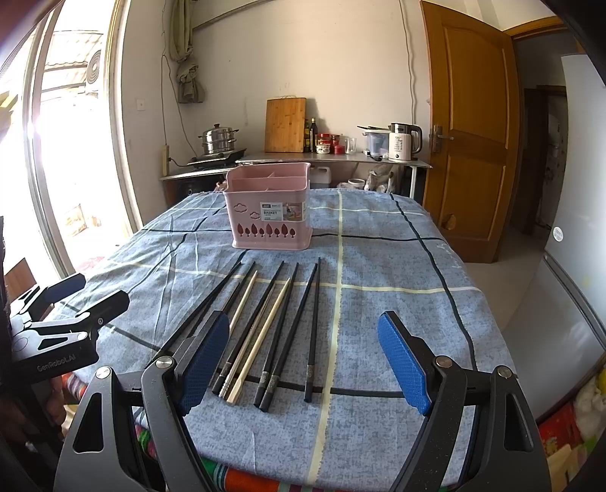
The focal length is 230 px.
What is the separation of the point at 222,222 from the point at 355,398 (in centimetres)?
46.9

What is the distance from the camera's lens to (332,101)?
1.454 metres

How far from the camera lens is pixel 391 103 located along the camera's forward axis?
1374 millimetres

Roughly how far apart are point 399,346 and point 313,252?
1.026 feet

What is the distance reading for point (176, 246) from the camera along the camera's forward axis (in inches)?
17.41

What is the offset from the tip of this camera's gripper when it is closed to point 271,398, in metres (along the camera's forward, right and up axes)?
(0.053, -0.029, -0.095)

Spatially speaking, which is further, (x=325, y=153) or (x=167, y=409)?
(x=325, y=153)

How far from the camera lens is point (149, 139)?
1.239 meters

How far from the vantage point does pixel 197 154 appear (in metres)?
1.771

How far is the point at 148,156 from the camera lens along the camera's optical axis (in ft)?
4.171

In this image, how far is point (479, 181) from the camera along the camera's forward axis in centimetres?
120.9

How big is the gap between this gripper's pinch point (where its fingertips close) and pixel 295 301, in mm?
171

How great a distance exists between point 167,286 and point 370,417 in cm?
33.4

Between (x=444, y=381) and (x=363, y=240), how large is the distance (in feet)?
1.249

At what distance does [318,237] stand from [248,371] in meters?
0.294

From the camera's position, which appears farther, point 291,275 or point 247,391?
point 291,275

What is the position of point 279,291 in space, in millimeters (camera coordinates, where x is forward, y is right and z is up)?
(317, -30, -52)

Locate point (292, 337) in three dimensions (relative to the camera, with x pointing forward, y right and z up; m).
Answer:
(0.246, -0.010, -0.092)

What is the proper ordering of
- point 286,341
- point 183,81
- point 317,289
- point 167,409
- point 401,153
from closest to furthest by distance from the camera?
point 167,409
point 286,341
point 317,289
point 401,153
point 183,81

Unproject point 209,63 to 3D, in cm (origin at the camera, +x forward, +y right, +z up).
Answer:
(135.3, -77.9, 160.9)

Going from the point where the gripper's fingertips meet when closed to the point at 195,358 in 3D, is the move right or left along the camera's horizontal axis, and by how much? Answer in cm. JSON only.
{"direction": "left", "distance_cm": 4.1}

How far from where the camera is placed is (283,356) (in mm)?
222

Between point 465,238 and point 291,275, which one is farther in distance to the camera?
point 465,238

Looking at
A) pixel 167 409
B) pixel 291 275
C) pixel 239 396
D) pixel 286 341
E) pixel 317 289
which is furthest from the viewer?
pixel 291 275

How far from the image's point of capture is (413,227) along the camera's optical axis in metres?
0.468

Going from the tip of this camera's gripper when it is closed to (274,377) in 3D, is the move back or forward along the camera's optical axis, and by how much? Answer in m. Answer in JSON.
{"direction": "forward", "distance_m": 0.070}

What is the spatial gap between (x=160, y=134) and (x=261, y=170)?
1483mm
